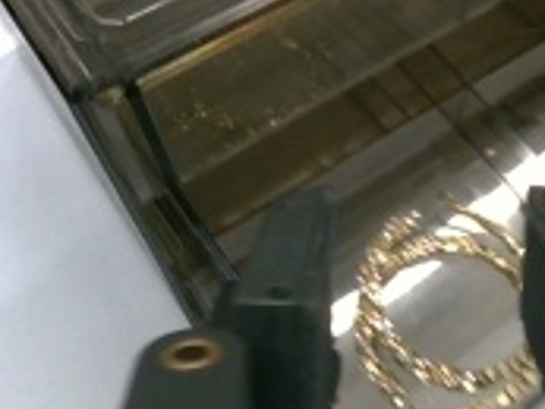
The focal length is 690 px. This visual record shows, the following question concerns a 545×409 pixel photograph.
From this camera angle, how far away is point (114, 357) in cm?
19.4

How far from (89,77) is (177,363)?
52 millimetres

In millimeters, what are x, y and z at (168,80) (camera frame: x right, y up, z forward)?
(-16, 20, 112)

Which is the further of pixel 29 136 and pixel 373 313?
pixel 29 136

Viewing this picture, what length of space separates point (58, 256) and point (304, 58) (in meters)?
0.117

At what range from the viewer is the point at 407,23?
0.137m

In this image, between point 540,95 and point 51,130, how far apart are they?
164 millimetres

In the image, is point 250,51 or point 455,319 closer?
point 250,51

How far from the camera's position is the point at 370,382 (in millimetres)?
183

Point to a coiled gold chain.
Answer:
(445,369)

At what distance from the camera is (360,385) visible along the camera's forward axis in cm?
18.3

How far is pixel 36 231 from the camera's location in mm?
217

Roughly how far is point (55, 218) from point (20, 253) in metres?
0.014

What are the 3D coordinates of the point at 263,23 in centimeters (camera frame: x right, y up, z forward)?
(-0.1, 3.0, 11.4)

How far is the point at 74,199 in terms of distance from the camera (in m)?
0.221

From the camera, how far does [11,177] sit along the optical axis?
227 mm

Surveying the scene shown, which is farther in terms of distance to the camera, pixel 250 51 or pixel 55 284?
pixel 55 284

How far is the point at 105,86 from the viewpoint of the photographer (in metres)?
0.106
